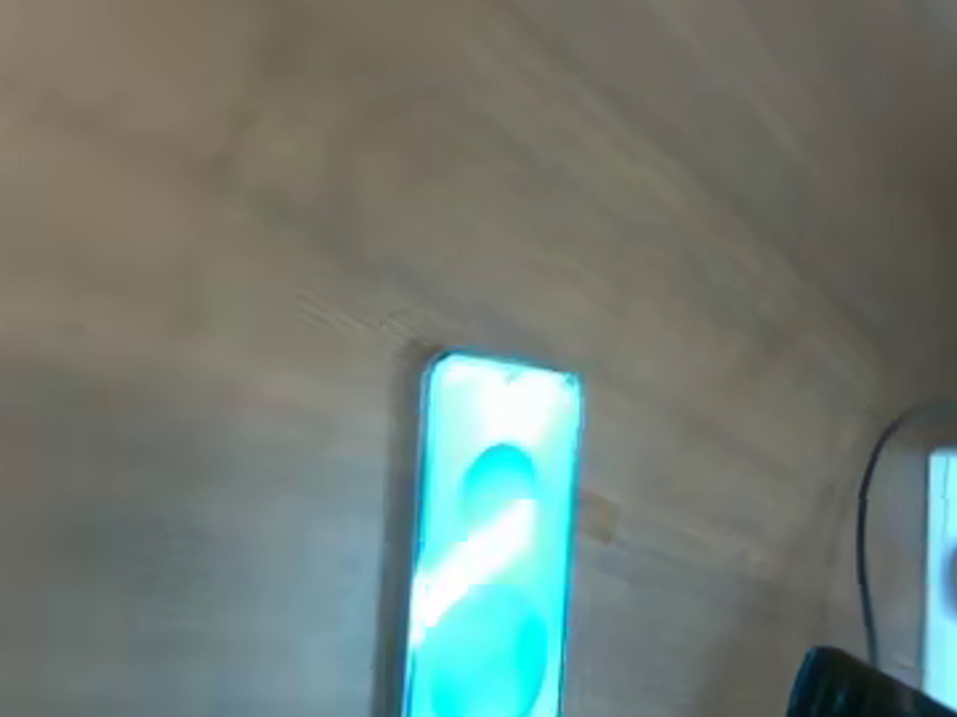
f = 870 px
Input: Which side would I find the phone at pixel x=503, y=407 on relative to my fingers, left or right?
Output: Right.
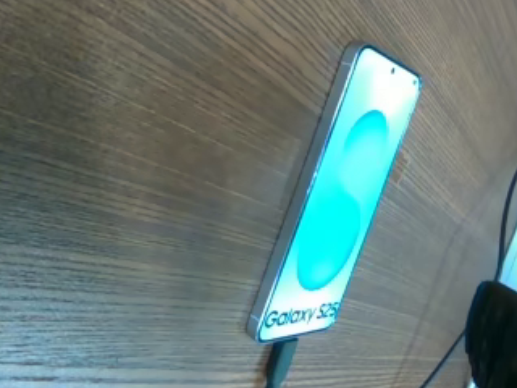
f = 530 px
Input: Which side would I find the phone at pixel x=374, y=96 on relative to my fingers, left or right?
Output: Right.
